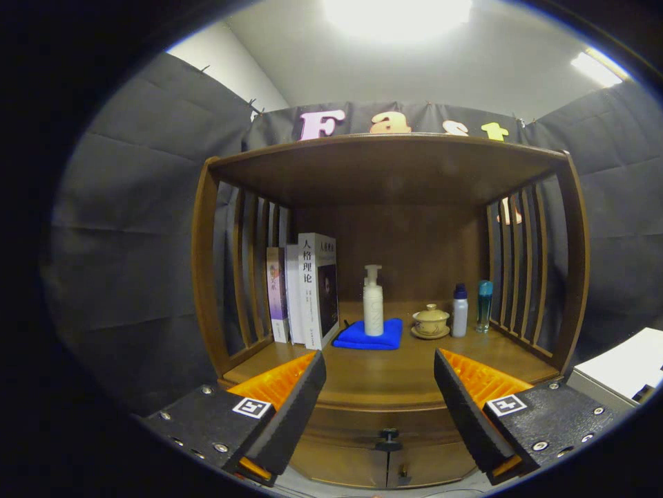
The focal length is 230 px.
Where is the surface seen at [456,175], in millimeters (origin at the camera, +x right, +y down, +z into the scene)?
(201, -145, 317)

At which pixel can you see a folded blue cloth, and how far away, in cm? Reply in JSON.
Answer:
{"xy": [357, 337], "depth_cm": 43.3}

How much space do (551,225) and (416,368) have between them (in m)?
1.146

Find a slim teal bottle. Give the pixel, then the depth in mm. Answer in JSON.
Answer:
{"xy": [484, 306], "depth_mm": 419}

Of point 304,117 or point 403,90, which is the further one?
point 403,90

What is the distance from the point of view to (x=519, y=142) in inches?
35.44

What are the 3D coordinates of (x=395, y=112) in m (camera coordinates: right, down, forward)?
(0.332, -0.964, 1.103)

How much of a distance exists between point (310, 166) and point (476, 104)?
2.595 meters

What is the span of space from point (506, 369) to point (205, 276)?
1.646ft

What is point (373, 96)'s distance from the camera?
6.188 ft

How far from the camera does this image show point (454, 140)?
0.210 metres

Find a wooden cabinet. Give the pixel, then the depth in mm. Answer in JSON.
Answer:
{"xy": [385, 173], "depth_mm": 342}

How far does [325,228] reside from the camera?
607mm

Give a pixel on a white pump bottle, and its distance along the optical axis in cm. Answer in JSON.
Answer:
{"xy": [373, 308], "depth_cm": 46.1}

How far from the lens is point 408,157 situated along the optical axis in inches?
10.70

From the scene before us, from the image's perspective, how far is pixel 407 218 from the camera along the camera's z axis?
0.558m

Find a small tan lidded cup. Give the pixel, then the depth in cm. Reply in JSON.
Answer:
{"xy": [431, 322], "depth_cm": 41.5}

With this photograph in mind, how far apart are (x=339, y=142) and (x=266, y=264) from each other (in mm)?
325

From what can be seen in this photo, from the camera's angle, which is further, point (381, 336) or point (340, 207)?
point (340, 207)

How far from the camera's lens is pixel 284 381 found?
10.3 cm

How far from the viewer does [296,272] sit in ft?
1.453

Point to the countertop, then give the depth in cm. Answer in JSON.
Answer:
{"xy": [378, 377], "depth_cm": 29.9}

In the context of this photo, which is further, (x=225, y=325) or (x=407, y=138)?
(x=225, y=325)
